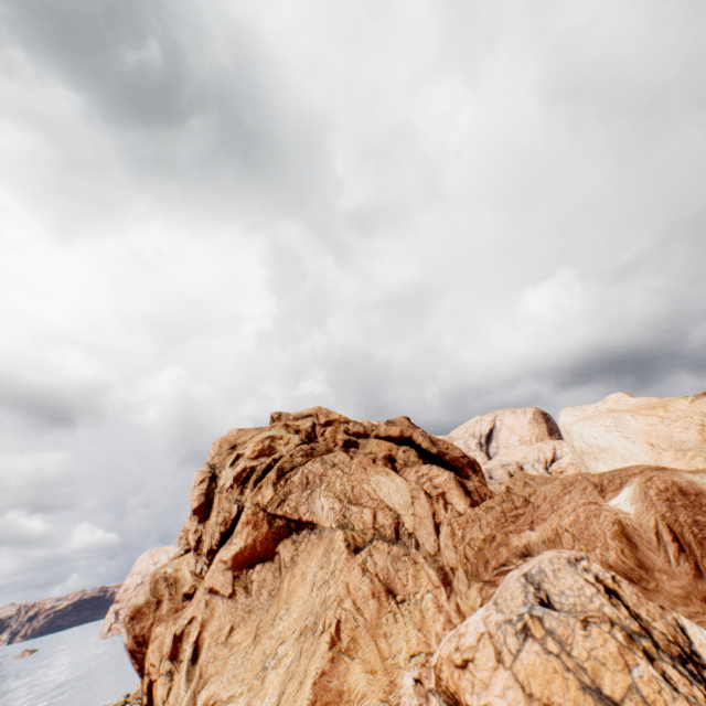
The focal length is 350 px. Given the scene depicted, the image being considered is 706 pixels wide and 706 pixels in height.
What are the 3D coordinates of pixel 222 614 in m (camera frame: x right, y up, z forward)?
(-8.52, -17.07, 23.00)

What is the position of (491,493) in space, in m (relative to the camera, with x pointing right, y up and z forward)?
(14.99, -15.23, 38.22)

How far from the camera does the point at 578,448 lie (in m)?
32.4

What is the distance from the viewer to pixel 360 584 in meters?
22.0

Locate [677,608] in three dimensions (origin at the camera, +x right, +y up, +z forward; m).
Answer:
(15.10, -11.87, 16.41)

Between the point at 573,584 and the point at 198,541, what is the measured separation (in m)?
26.2

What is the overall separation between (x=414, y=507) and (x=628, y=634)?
14863mm

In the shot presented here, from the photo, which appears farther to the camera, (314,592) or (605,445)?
(605,445)

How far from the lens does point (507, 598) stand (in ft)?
58.3

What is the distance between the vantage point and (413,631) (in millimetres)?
20359

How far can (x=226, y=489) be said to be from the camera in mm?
28516

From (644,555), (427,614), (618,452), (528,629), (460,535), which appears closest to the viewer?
(528,629)

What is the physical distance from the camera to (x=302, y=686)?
58.4 feet

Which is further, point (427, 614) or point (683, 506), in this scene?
point (427, 614)

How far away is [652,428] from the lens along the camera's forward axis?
92.3 feet

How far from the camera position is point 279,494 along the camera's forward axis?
27.6 m

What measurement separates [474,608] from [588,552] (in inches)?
288

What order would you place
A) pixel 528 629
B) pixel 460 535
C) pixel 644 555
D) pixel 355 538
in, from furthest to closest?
pixel 460 535 > pixel 355 538 > pixel 644 555 > pixel 528 629

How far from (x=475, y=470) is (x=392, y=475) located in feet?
58.1

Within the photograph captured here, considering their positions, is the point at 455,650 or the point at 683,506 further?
the point at 683,506

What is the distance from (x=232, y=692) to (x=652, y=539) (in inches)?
922

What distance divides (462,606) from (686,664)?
34.8 ft

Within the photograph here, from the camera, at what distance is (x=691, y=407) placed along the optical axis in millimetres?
26688
